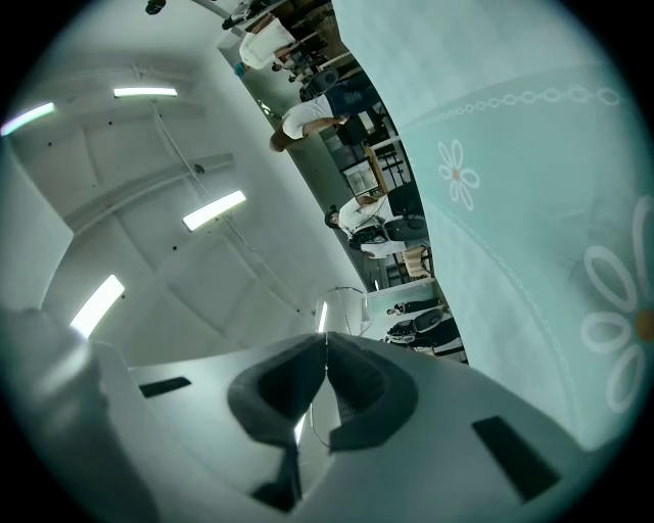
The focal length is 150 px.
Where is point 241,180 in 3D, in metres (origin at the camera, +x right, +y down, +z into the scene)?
(-2.096, -1.965, 3.329)

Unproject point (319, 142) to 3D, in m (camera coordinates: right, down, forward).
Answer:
(-0.312, -5.465, 6.231)

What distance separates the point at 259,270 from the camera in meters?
3.36

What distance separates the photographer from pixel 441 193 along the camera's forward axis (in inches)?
13.17

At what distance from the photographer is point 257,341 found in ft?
9.05

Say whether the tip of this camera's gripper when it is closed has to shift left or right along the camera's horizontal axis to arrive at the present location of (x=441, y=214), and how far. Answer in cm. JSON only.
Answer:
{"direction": "right", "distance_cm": 35.6}

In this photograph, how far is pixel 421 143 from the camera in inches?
12.14

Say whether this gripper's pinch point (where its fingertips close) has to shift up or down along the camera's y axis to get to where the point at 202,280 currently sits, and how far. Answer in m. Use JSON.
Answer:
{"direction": "down", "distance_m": 0.307}

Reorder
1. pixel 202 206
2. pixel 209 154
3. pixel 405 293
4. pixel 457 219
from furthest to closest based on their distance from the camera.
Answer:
pixel 405 293 > pixel 209 154 > pixel 202 206 > pixel 457 219

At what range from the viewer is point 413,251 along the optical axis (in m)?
2.61

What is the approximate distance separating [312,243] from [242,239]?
6.827 feet

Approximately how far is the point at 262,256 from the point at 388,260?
5.35 meters

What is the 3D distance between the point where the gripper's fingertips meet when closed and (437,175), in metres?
0.44

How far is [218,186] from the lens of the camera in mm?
2709

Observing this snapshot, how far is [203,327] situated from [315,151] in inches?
280.95

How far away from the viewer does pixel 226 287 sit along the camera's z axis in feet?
8.45

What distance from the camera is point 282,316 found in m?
3.56

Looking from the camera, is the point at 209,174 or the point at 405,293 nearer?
the point at 209,174

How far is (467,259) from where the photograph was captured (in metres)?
0.31

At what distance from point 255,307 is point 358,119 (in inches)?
158.02

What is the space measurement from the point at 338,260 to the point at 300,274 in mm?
1196

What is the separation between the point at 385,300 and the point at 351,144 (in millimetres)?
4121

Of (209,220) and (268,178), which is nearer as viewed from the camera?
(209,220)

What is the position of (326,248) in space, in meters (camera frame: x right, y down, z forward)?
(0.012, -0.285, 4.187)

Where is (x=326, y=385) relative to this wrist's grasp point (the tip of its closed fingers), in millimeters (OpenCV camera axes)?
(19, 3260, 3282)

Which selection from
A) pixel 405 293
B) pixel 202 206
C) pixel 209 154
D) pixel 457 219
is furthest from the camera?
pixel 405 293

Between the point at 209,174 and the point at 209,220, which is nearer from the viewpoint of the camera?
the point at 209,220
